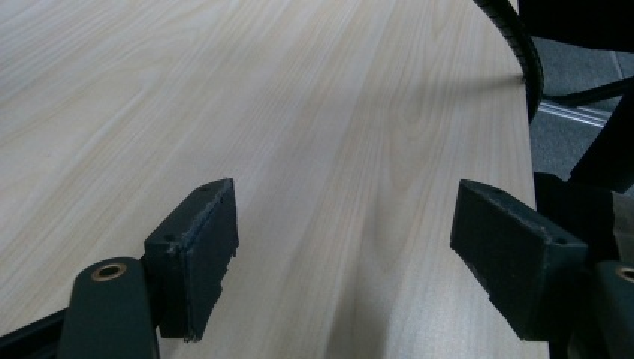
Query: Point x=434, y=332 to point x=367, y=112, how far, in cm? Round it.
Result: 12 cm or so.
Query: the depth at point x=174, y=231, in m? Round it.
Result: About 0.07 m.
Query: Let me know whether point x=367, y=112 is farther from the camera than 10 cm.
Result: Yes
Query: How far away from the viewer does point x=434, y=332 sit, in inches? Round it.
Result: Close to 5 in.
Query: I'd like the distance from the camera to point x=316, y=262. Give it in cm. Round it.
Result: Approximately 14 cm.
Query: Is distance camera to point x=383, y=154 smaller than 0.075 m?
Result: No
